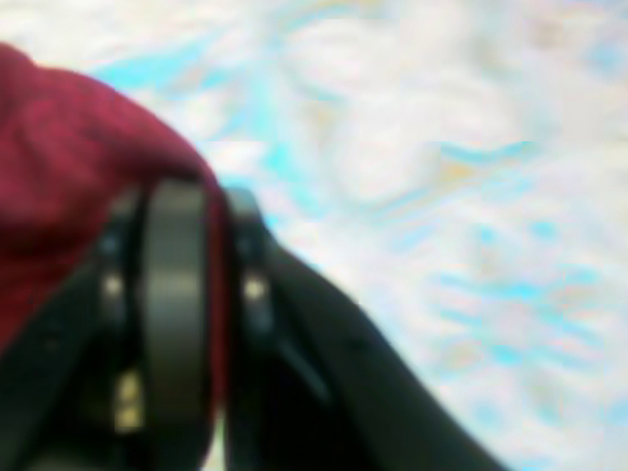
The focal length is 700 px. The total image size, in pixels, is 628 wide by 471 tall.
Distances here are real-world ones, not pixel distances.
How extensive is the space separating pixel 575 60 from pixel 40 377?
242mm

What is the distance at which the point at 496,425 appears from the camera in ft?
0.727

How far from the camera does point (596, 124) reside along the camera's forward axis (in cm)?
26.3

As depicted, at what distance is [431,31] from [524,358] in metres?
0.115

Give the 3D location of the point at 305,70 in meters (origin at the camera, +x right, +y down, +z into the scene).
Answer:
(-0.004, -0.054, 0.238)

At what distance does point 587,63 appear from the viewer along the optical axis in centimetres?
26.9

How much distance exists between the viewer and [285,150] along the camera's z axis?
0.228 m

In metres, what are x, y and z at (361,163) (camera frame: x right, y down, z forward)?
(0.014, -0.023, 0.234)

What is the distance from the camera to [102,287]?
3.50 inches

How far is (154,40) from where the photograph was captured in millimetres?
226

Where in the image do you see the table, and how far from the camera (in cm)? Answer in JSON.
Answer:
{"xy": [592, 134], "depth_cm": 26.1}

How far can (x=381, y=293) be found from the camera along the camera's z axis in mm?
223

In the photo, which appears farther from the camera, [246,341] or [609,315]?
[609,315]

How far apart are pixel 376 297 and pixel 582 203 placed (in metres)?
0.081

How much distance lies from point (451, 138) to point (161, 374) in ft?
0.573

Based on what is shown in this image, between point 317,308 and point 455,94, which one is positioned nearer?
point 317,308

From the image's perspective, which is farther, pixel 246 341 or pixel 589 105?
pixel 589 105

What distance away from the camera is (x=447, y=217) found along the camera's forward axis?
0.778ft
